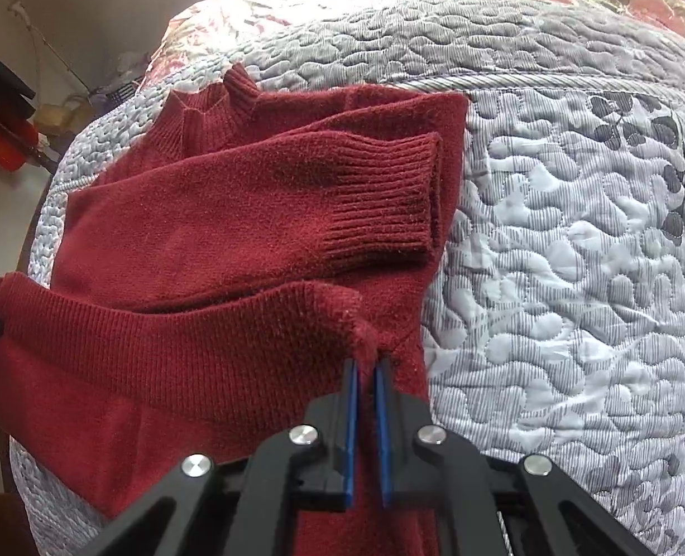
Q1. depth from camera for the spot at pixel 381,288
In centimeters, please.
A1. approximately 18.3 centimeters

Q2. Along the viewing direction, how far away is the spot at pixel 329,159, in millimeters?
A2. approximately 208 millimeters

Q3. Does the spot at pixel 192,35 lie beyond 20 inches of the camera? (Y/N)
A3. Y

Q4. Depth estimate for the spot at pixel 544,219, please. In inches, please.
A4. approximately 6.8 inches

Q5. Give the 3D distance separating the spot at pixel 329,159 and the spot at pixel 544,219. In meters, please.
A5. approximately 0.136 meters

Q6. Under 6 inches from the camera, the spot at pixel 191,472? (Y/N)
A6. Y

